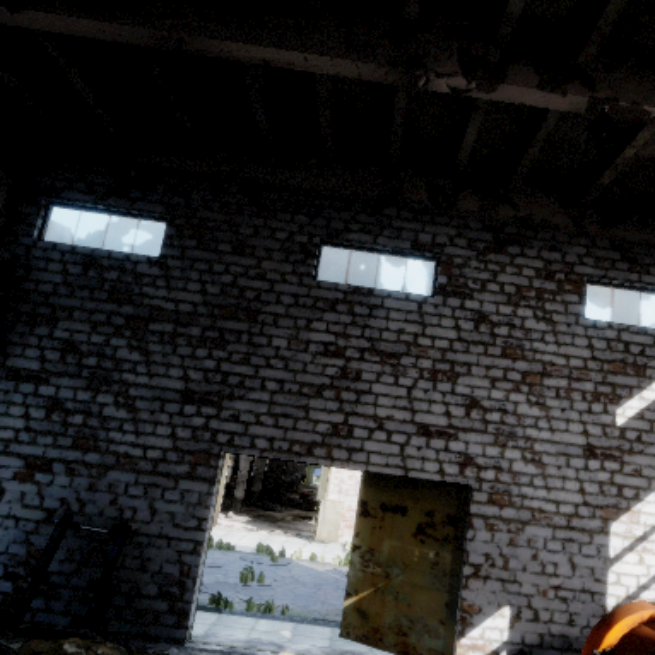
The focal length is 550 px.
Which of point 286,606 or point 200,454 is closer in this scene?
point 200,454

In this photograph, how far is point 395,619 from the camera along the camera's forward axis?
1193cm

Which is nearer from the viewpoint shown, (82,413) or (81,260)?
(82,413)

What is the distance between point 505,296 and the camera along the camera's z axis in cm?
1250

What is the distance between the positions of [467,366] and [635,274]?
472 centimetres

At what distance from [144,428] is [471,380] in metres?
7.25

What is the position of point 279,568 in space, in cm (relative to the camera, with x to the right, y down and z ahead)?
(-178, 935, 2109)

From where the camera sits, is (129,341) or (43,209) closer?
(129,341)

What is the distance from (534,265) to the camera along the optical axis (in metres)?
12.6

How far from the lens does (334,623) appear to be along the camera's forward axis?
49.0 ft

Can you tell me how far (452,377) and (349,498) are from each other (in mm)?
19383

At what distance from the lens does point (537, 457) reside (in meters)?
11.6

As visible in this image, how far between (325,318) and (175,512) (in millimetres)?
5234

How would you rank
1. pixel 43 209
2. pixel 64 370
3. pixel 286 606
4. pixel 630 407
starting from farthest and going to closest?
pixel 286 606 > pixel 43 209 > pixel 64 370 > pixel 630 407

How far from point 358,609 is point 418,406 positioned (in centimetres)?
501

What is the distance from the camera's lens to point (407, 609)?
11.8 m

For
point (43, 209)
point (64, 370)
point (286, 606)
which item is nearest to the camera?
point (64, 370)

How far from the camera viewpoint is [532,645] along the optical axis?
10.7 meters

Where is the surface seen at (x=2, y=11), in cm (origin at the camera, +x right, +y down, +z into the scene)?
(-495, -486, 932)

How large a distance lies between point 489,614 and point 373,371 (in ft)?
18.7

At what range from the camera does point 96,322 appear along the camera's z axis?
12.9m

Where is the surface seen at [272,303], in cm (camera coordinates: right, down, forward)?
(-120, -52, 1279)

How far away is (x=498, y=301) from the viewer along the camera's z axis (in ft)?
40.9
